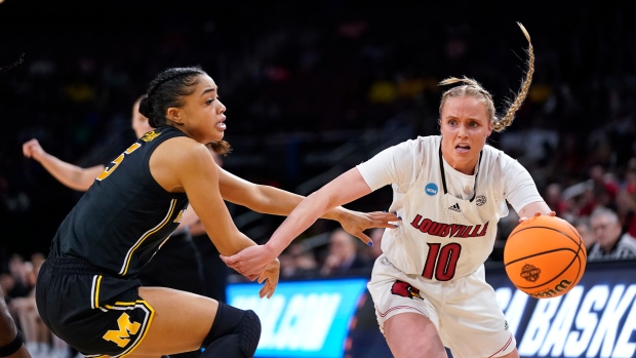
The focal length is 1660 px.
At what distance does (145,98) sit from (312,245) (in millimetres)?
17888

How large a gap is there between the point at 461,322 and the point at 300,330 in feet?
25.9

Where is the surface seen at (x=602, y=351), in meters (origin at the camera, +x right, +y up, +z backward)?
(2.15, -1.30, -12.55)

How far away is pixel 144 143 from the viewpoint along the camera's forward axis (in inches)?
300

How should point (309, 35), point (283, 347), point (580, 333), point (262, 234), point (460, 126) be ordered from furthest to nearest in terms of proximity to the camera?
point (309, 35), point (262, 234), point (283, 347), point (580, 333), point (460, 126)

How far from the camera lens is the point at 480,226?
30.1 ft

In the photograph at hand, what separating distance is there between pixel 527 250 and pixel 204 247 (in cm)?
569

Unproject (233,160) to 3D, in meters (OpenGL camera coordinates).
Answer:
(-1.65, 0.36, -32.28)

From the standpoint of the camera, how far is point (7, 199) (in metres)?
31.8

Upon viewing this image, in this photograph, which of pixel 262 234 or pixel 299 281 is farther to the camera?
pixel 262 234

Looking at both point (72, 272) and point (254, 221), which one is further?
point (254, 221)

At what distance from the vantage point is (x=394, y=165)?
9000 mm

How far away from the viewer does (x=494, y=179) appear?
918 centimetres

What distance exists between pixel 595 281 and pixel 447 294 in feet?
14.1

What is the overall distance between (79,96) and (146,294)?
32870mm

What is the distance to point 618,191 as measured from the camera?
66.9ft

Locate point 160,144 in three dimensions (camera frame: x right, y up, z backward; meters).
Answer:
(-0.70, 0.16, -7.42)

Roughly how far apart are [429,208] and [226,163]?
23050 mm

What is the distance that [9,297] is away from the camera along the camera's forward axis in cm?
2430

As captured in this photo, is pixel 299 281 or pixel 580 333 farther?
pixel 299 281

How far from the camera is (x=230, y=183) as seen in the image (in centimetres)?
868

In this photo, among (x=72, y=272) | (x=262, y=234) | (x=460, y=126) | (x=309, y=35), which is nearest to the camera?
(x=72, y=272)

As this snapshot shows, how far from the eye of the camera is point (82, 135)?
36219 mm
